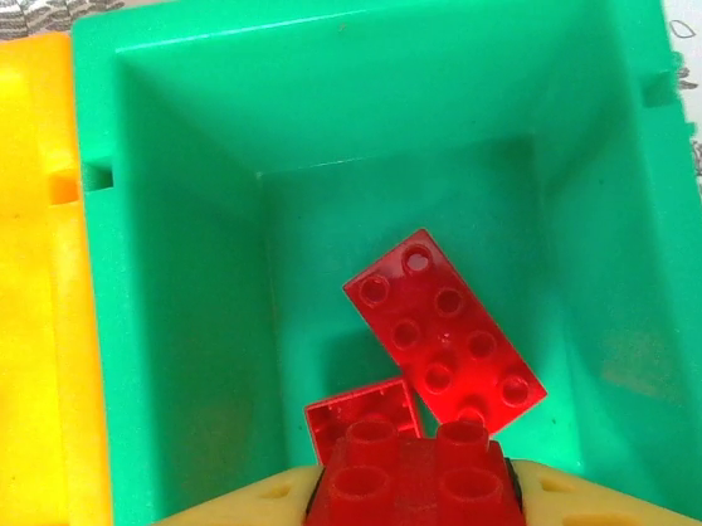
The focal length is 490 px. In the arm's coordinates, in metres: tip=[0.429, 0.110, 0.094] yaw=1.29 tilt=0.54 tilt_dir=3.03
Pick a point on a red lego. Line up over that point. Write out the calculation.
Red lego: pixel (415, 505)
Going straight down, the gripper lands at: (412, 488)
Offset right in the picture ≈ 0.003 m
Offset up in the picture ≈ 0.004 m
Picture right, in the arm's axes = (cos(yaw), sin(yaw)) = (cos(1.29), sin(1.29)) = (0.277, 0.961)
Picture up, in the arm's axes = (-sin(yaw), cos(yaw)) = (-0.961, 0.277)
Move = offset right × picture right + offset up × picture up = 0.003 × (0.277, 0.961) + 0.004 × (-0.961, 0.277) = (-0.003, 0.004) m
Goal = tip + move = (0.429, 0.110) + (-0.003, 0.004) = (0.426, 0.114) m
Distance to move = √((-0.003)² + 0.004²) = 0.005 m
Already lined up (within 0.02 m)? 0.005 < 0.02, so yes
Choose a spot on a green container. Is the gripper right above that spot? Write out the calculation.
Green container: pixel (178, 252)
Going straight down, the gripper lands at: (412, 488)
Offset right in the picture ≈ -0.056 m
Offset up in the picture ≈ 0.050 m
Picture right, in the arm's axes = (cos(yaw), sin(yaw)) = (cos(1.29), sin(1.29)) = (0.277, 0.961)
Picture up, in the arm's axes = (-sin(yaw), cos(yaw)) = (-0.961, 0.277)
Move = offset right × picture right + offset up × picture up = -0.056 × (0.277, 0.961) + 0.050 × (-0.961, 0.277) = (-0.064, -0.040) m
Goal = tip + move = (0.429, 0.110) + (-0.064, -0.040) = (0.365, 0.070) m
Distance to move = √((-0.064)² + (-0.040)²) = 0.075 m
Lined up (within 0.02 m)? 0.075 ≥ 0.02, so no
